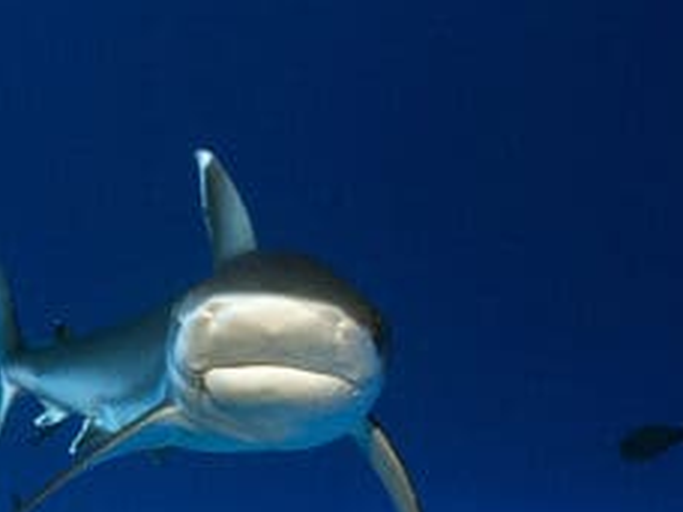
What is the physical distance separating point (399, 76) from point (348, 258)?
8.15 m

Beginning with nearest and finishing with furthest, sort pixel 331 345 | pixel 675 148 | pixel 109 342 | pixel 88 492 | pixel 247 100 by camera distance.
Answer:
pixel 331 345, pixel 109 342, pixel 88 492, pixel 675 148, pixel 247 100

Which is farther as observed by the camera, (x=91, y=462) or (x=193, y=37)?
(x=193, y=37)

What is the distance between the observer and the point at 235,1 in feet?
165

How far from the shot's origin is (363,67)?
47.5 metres

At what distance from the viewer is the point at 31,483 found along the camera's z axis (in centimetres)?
3358

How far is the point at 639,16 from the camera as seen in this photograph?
1618 inches

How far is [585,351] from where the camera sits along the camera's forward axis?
3691 centimetres

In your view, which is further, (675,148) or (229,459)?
(675,148)

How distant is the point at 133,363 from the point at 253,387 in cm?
186

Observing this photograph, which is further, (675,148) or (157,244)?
(157,244)

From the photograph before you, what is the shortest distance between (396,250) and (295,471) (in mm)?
14584

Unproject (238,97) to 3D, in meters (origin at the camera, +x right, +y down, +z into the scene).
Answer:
(-4.48, -6.91, 49.92)

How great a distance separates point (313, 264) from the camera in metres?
3.46

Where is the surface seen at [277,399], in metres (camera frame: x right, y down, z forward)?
(-0.20, 0.45, 3.41)

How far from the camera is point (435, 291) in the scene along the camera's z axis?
41.8 metres

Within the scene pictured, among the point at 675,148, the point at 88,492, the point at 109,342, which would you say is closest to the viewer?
the point at 109,342

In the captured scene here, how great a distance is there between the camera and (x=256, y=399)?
3.41 m

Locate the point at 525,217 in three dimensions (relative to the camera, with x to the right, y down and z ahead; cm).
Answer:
(690, -143, 4113)

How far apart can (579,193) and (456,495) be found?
46.4ft

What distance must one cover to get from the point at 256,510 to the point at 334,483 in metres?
2.28

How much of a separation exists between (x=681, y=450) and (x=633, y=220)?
1305cm

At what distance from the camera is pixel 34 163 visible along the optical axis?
55.6 metres
